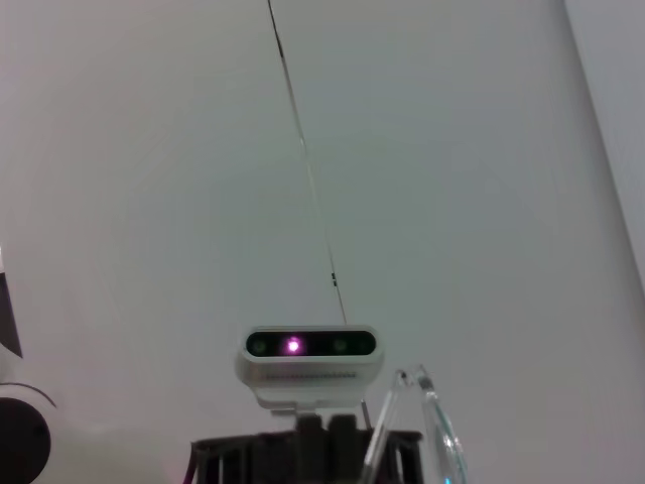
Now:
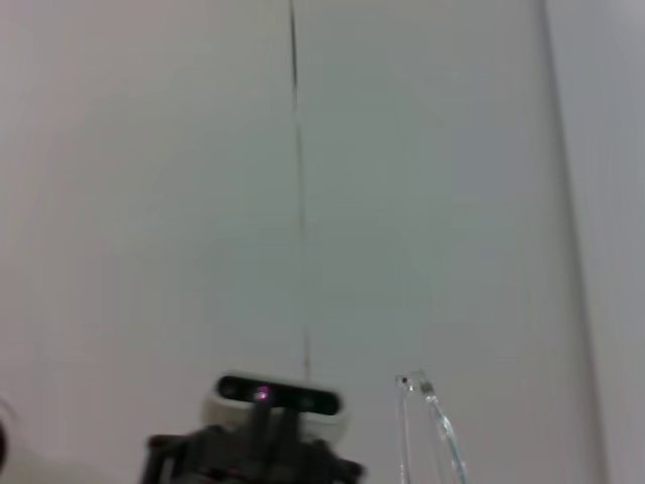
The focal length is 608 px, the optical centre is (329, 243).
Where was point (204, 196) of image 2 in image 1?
[201, 137]
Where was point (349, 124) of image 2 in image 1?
[337, 32]
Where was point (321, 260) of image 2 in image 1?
[333, 183]
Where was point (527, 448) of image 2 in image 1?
[569, 333]
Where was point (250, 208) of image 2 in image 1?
[250, 142]
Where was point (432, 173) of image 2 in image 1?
[434, 70]
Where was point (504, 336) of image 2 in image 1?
[532, 227]
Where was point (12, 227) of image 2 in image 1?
[21, 203]
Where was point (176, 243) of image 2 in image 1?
[184, 191]
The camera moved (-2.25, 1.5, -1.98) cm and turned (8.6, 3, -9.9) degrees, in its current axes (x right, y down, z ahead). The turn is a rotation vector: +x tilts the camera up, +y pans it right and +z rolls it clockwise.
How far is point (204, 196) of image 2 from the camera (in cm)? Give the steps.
Same point in image 1: (201, 137)
Lens distortion: small
Corrected for the turn = (201, 137) rotated by (-8.6, -3, 9.9) degrees = (182, 205)
Disparity in x = 182 − 204 = -22 px
Pixels from centre = 182 − 329 = -147 px
Depth = (focal length × move right − pixels from centre × move ahead) / disparity = (608 × (-2.25) − (-147) × (-1.98)) / (-22) = (-1368 − 291.06) / (-22) = -1659.06 / (-22) = 75.4 cm
